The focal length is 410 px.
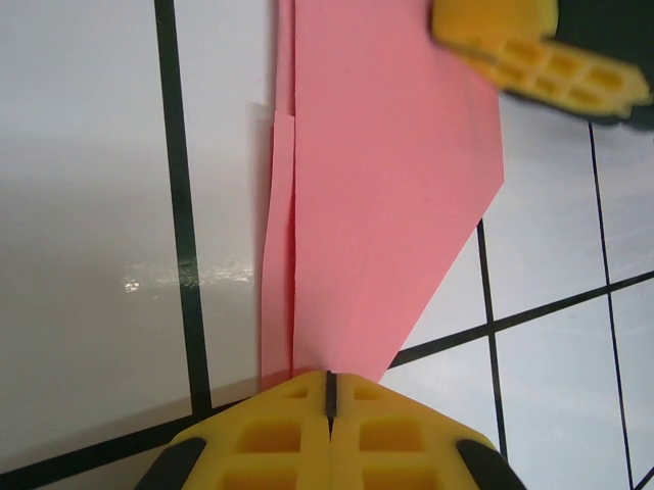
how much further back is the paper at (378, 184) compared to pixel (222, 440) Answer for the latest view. 5.0 centimeters
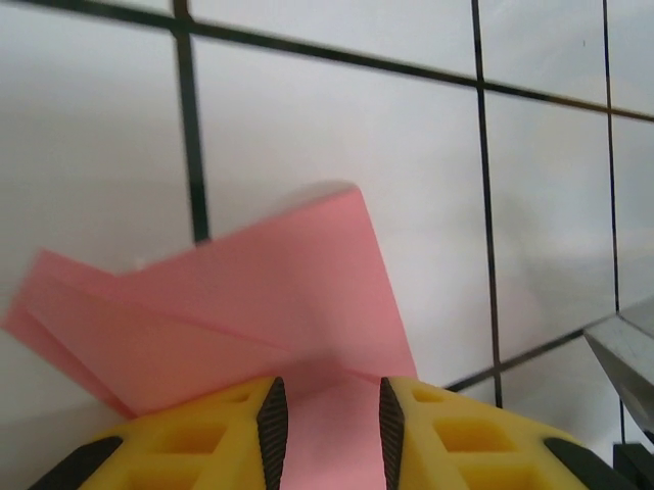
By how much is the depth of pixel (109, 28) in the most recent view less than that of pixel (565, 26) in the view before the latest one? 2.3 centimeters
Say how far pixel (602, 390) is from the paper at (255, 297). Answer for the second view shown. 18.3 centimeters
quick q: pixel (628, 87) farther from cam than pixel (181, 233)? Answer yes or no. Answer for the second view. yes
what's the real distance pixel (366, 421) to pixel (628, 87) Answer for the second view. 21.4 centimeters
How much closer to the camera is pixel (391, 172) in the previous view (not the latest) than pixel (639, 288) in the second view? 9.6 centimeters
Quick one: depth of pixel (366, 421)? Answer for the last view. 11.1 centimeters
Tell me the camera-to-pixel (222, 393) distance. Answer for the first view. 8.4 centimeters
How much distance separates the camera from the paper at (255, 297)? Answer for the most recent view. 9.3 centimeters
